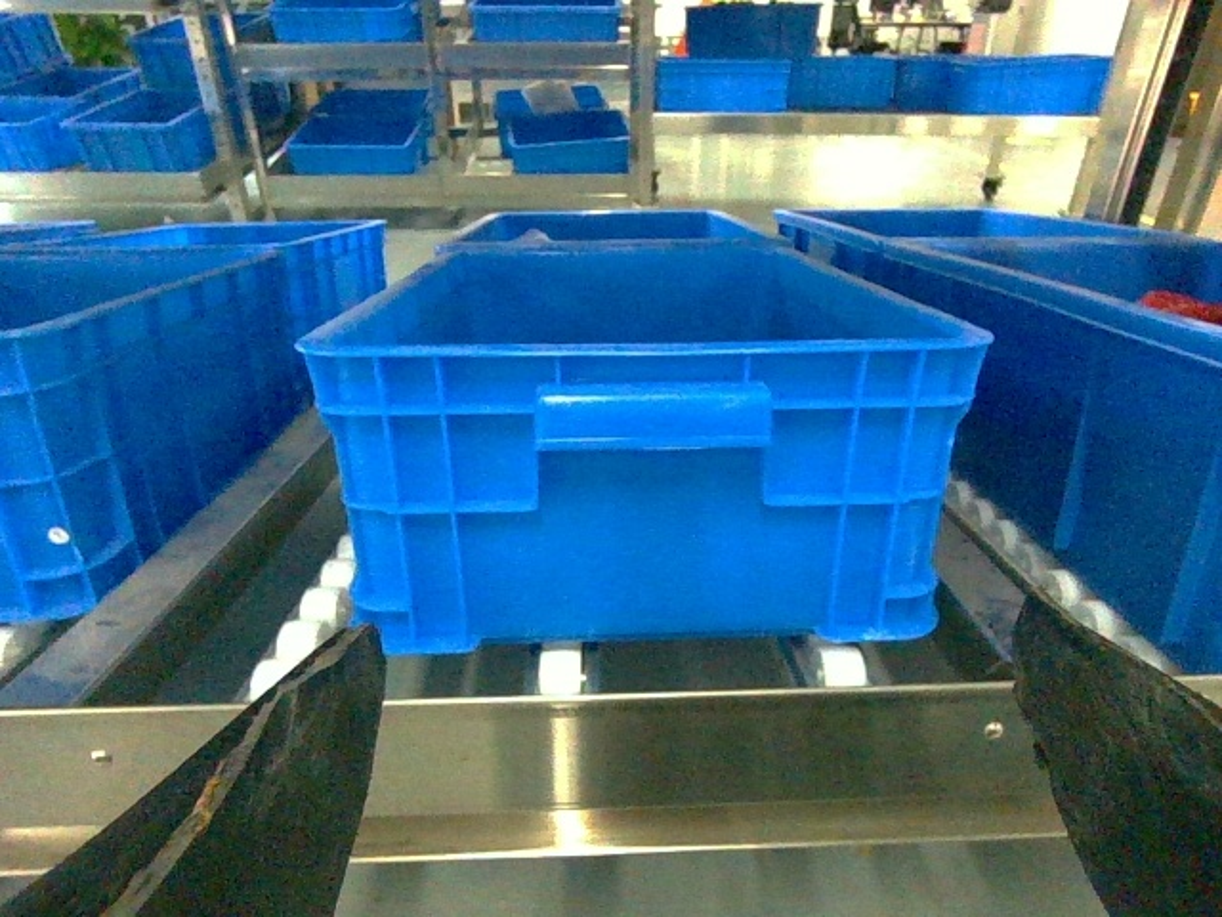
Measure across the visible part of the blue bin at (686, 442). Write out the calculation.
Real size ≈ 28.5 cm
Opposite edges: (338, 452), (954, 435)
Apparent size = √((954 - 338)² + (452 - 435)²) = 616 px
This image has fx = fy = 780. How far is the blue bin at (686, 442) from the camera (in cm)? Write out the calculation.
Distance from the camera = focal length · real size / apparent size = 780 · 28.5 / 616 = 36.1 cm
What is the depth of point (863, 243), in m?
0.795
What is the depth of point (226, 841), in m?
0.068
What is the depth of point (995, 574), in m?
0.430
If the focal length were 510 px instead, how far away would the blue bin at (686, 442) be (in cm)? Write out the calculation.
Distance from the camera = focal length · real size / apparent size = 510 · 28.5 / 616 = 23.6 cm
